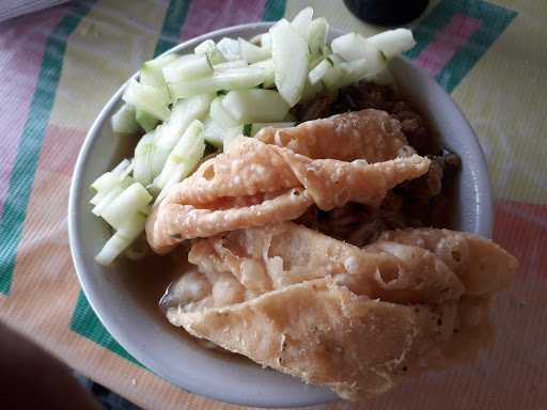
camera depth of the cucumber piece @ 220,82:
351 mm
depth at the white ceramic bowl:
331 mm
depth at the fried wonton cracker @ 340,303:
290 mm
